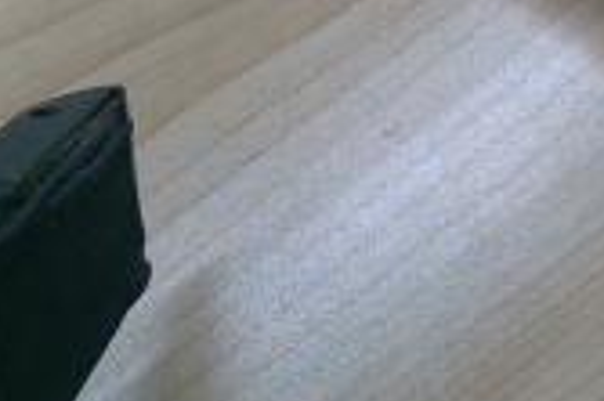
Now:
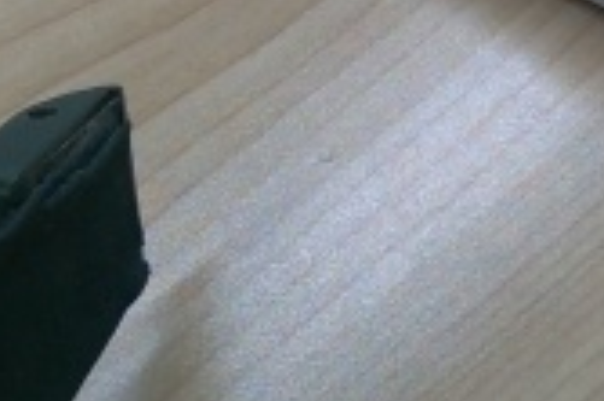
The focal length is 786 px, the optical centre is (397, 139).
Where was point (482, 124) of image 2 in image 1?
[541, 107]
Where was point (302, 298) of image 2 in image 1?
[362, 266]
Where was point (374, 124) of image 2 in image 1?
[435, 102]
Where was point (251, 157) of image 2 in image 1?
[316, 128]
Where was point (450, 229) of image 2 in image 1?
[507, 207]
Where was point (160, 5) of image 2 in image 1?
out of view
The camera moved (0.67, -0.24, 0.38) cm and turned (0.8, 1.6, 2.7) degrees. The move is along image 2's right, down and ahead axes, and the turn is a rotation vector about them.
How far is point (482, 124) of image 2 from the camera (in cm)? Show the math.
Same point in image 1: (541, 107)
Lens distortion: small
Corrected for the turn = (541, 107) rotated by (-0.8, -1.6, -2.7) degrees = (517, 112)
Shift in x = 517 − 482 = 35 px
Pixels from centre = 517 − 397 = 120 px
Depth = (focal length × move right − pixels from centre × move ahead) ÷ shift = (786 × 0.67 − 120 × 0.38) ÷ 35 = (526.62 − 45.6) ÷ 35 = 481.02 ÷ 35 = 13.7 cm
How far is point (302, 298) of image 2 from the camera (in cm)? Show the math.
Same point in image 1: (362, 266)
Lens distortion: small
Corrected for the turn = (362, 266) rotated by (-0.8, -1.6, -2.7) degrees = (346, 280)
Shift in x = 346 − 302 = 44 px
Pixels from centre = 346 − 397 = -51 px
Depth = (focal length × move right − pixels from centre × move ahead) ÷ shift = (786 × 0.67 − (-51) × 0.38) ÷ 44 = (526.62 − (-19.38)) ÷ 44 = 546 ÷ 44 = 12.4 cm
